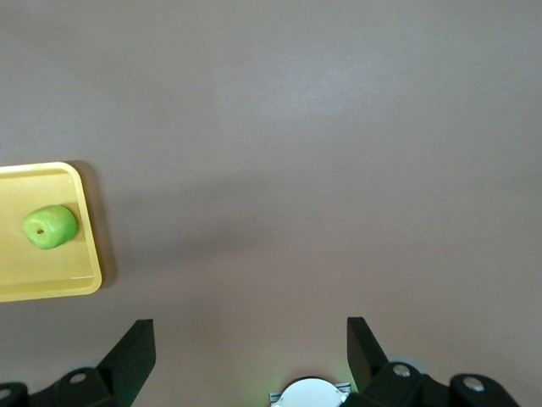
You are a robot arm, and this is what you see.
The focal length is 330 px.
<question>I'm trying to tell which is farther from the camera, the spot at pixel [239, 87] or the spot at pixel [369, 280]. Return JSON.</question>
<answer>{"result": "spot at pixel [369, 280]"}</answer>
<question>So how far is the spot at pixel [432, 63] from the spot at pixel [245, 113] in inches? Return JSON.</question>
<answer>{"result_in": 13.7}</answer>
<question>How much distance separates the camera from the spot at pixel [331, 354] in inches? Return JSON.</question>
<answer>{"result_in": 28.5}</answer>
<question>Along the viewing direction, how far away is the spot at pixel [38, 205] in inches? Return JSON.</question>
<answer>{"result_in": 24.9}</answer>
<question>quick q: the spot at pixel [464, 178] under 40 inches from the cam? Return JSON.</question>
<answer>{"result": true}</answer>
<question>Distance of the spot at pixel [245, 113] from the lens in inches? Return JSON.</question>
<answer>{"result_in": 23.7}</answer>
